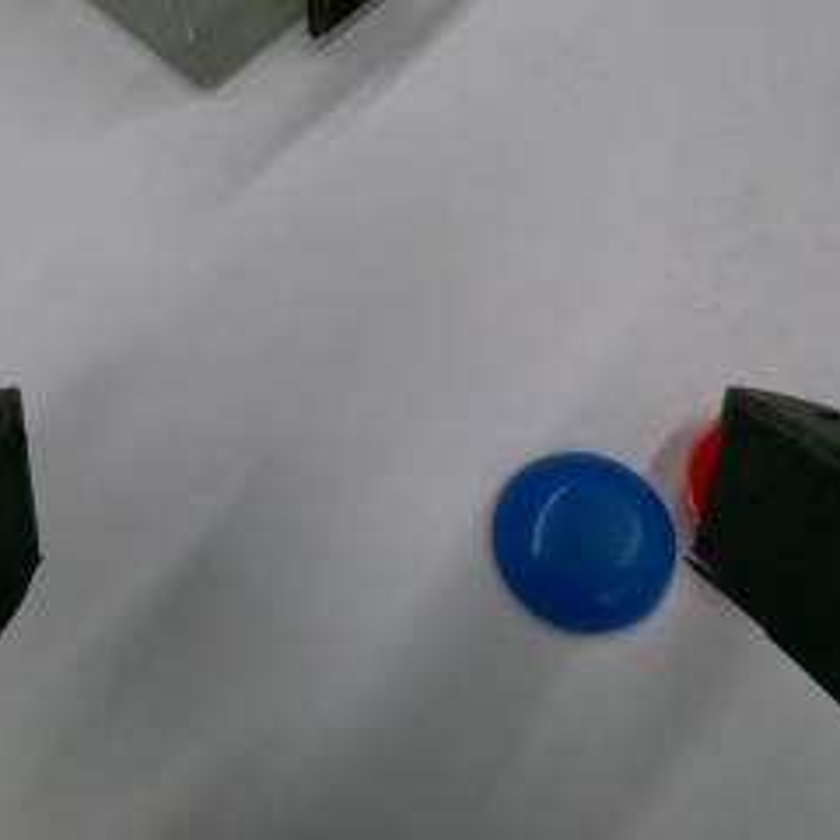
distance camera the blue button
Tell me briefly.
11.8cm or so.
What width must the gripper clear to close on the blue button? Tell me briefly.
Close to 2.8cm.
